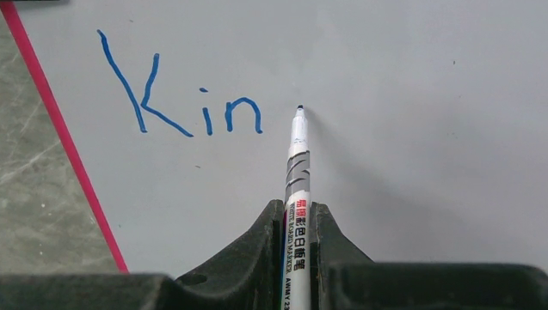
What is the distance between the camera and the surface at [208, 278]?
8 centimetres.
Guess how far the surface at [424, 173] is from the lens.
22 centimetres.
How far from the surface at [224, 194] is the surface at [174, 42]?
10 centimetres.
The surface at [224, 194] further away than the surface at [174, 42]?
Yes.
